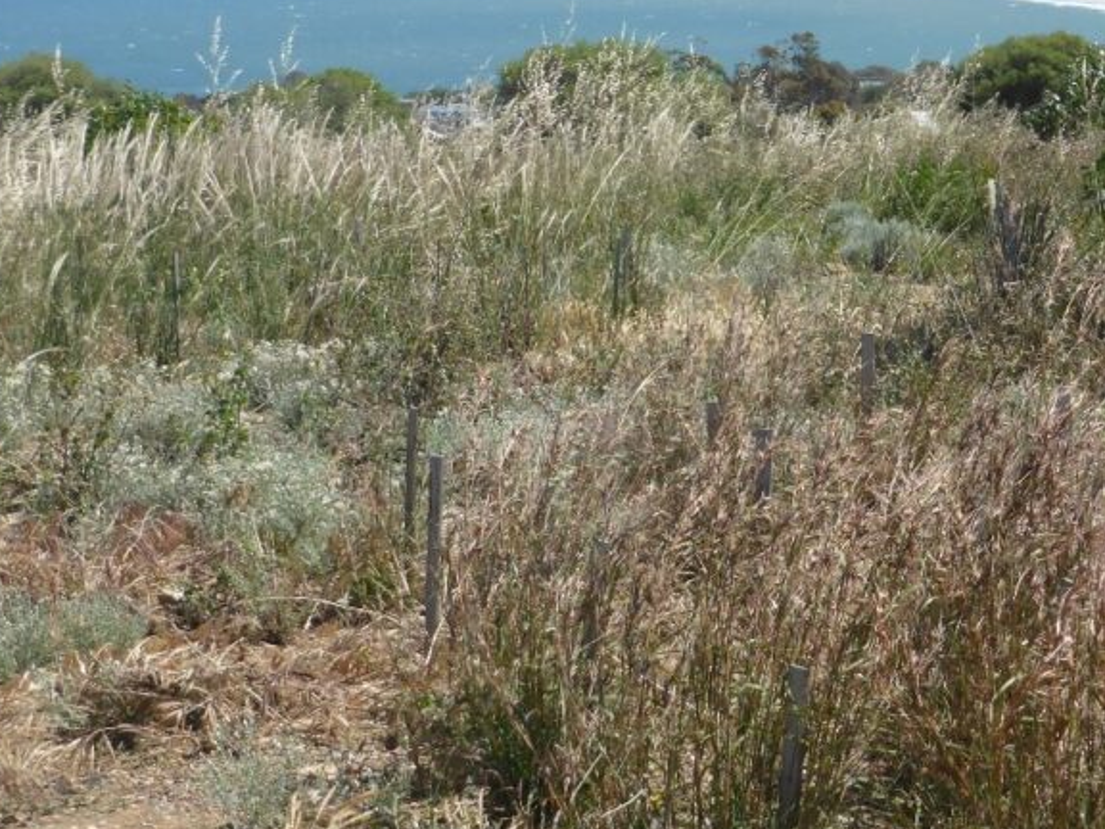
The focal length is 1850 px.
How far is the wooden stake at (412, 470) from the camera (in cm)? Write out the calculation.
Edge pixels: (413, 401), (408, 540)
True size ~ 36.5 cm
Size in pixels = sqrt((413 - 408)**2 + (540 - 401)**2) = 139 px
Depth = focal length * true size / size in pixels = 1850 * 36.5 / 139 = 485.8 cm
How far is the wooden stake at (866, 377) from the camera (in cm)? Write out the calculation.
Edge pixels: (869, 331), (865, 415)
True size ~ 24.0 cm
Size in pixels = sqrt((869 - 865)**2 + (415 - 331)**2) = 84 px
Depth = focal length * true size / size in pixels = 1850 * 24.0 / 84 = 528.6 cm
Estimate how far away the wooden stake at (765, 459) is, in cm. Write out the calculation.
Edge pixels: (765, 427), (763, 500)
True size ~ 13.9 cm
Size in pixels = sqrt((765 - 763)**2 + (500 - 427)**2) = 73 px
Depth = focal length * true size / size in pixels = 1850 * 13.9 / 73 = 352.3 cm
